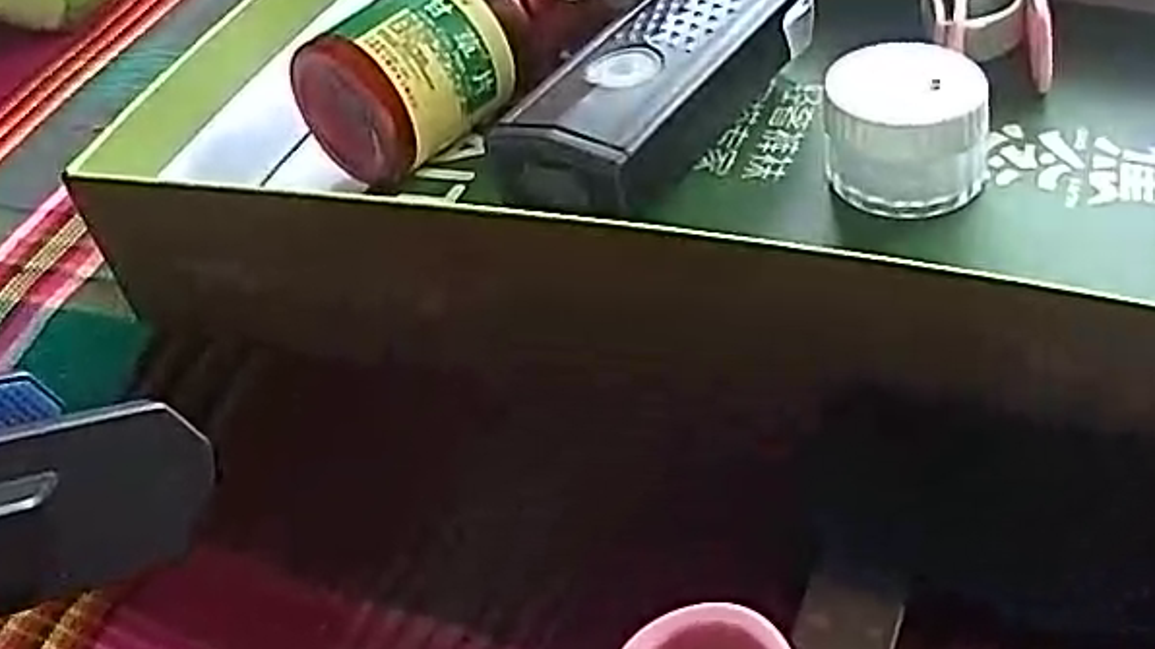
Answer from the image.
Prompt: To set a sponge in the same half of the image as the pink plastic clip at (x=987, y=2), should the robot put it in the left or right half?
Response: right

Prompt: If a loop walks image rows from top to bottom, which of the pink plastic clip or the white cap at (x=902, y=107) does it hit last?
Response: the white cap

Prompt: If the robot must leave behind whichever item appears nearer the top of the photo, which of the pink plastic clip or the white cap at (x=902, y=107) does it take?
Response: the white cap

